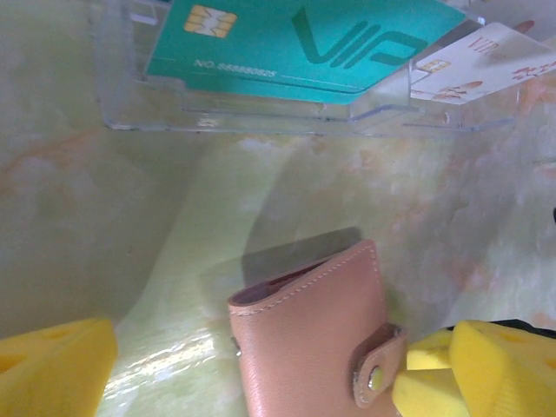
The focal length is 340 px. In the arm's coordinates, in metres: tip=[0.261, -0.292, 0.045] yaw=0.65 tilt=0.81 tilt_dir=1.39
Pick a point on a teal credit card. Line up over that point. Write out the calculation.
Teal credit card: pixel (319, 51)
Going straight down, the gripper lands at: (250, 301)
Gap right in the picture ≈ 0.014 m
Gap up in the picture ≈ 0.078 m
Picture right, in the arm's axes = (cos(yaw), sin(yaw)) = (cos(0.65), sin(0.65)) = (0.796, 0.605)
Picture up, in the arm's axes = (-sin(yaw), cos(yaw)) = (-0.605, 0.796)
Move = gap right * picture right + gap up * picture up = 0.014 * (0.796, 0.605) + 0.078 * (-0.605, 0.796) = (-0.036, 0.071) m
New position = tip + move = (0.261, -0.292) + (-0.036, 0.071) = (0.225, -0.221) m
Distance to move = sqrt((-0.036)^2 + 0.071^2) = 0.080 m
Lined up already (within 0.02 m)? 0.080 >= 0.02, so no
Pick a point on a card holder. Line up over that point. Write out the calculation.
Card holder: pixel (323, 354)
Going straight down, the gripper lands at: (250, 301)
Gap right in the picture ≈ 0.032 m
Gap up in the picture ≈ -0.024 m
Picture right, in the arm's axes = (cos(yaw), sin(yaw)) = (cos(0.65), sin(0.65)) = (0.796, 0.605)
Picture up, in the arm's axes = (-sin(yaw), cos(yaw)) = (-0.605, 0.796)
Move = gap right * picture right + gap up * picture up = 0.032 * (0.796, 0.605) + (-0.024) * (-0.605, 0.796) = (0.040, 0.000) m
New position = tip + move = (0.261, -0.292) + (0.040, 0.000) = (0.301, -0.292) m
Distance to move = sqrt(0.040^2 + 0.000^2) = 0.040 m
Lined up already (within 0.02 m)? 0.040 >= 0.02, so no
